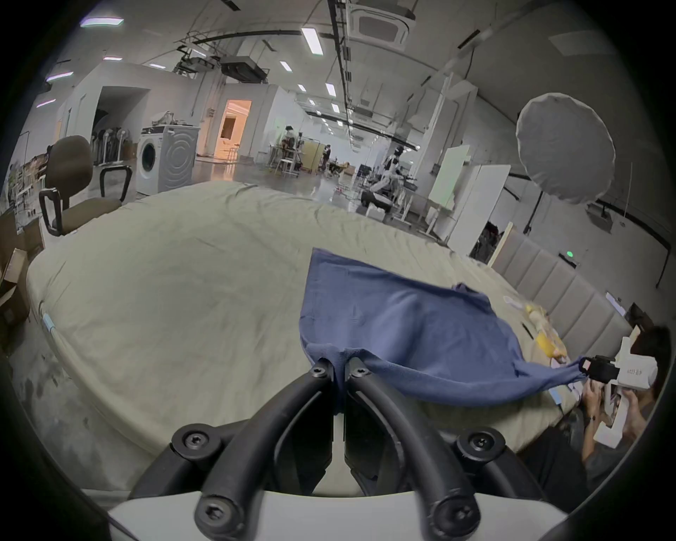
Q1. Going by depth from the camera, is the surface at column 483, row 155 the nearer one relative to the surface at column 460, row 131? Answer in JSON.
A1. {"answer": false}

Q2. Going by depth from the camera, is the surface at column 450, row 269 the nearer one relative to the surface at column 356, row 150? Answer in JSON.
A2. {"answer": true}

Q3. Going by depth from the camera, is the surface at column 179, row 267 the nearer one relative to the surface at column 440, row 196? Answer in JSON.
A3. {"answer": true}

Q4. how far is it the surface at column 483, row 155 to the surface at column 356, row 150
Answer in feet. Answer in JSON.
A4. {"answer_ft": 16.3}

Q5. Estimate the distance from the camera to the surface at column 308, row 154. Answer in feet. Answer in JSON.
A5. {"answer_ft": 21.3}

Q6. Determine the distance from the surface at column 450, row 269 to the surface at column 308, row 154. Answer in feet. Answer in JSON.
A6. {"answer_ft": 23.9}

